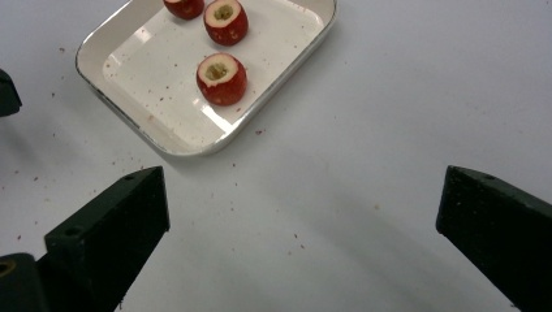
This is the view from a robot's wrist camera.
Q: Would the cored red fruit at pixel (221, 76) turn out narrow enough for fingers spreading to 4.2 centimeters?
A: Yes
Q: Hey, how would you shift the cored red fruit at pixel (221, 76) so it ends up where the shallow white rectangular tray at pixel (141, 55) is? Use the camera's left/right, up/down and forward/back. Report lengths in centimetres.
A: 7.0 left, 2.8 up and 4.0 forward
